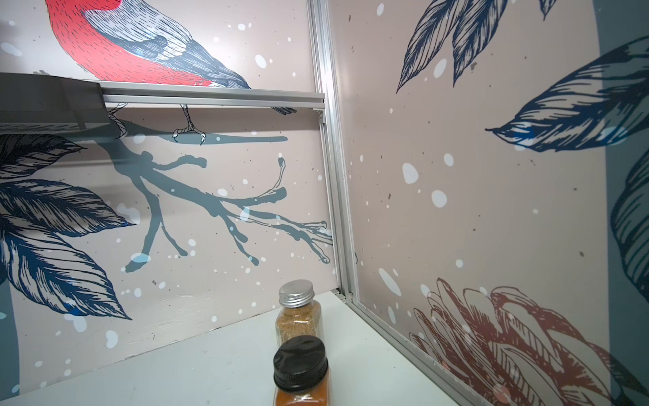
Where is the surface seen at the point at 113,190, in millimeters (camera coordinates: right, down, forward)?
(-391, -21, 426)

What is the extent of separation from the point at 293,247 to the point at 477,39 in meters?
0.504

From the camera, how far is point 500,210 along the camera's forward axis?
0.261 metres

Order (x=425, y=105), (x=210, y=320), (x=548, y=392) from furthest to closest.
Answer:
(x=210, y=320)
(x=425, y=105)
(x=548, y=392)

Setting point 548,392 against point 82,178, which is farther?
point 82,178

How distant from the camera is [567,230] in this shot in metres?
0.210

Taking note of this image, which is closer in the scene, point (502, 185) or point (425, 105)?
point (502, 185)

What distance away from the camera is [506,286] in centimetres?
26.4

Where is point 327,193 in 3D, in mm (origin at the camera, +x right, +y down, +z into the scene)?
(17, -23, 580)

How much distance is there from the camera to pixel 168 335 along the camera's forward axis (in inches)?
19.32

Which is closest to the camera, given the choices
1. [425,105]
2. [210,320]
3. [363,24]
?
[425,105]

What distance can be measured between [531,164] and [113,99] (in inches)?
22.61

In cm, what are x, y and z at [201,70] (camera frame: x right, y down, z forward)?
(-25.6, -26.5, 48.5)

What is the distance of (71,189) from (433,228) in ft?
2.028

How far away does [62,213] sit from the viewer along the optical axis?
0.398 m

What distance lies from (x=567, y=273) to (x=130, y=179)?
64.8 centimetres

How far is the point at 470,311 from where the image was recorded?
1.017ft

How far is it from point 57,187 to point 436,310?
66.7 cm

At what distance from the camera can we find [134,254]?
0.451 meters

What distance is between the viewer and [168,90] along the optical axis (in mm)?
413

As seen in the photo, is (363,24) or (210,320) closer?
(363,24)

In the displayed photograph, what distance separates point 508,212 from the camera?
0.830ft

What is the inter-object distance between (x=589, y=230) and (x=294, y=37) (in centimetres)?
61.7
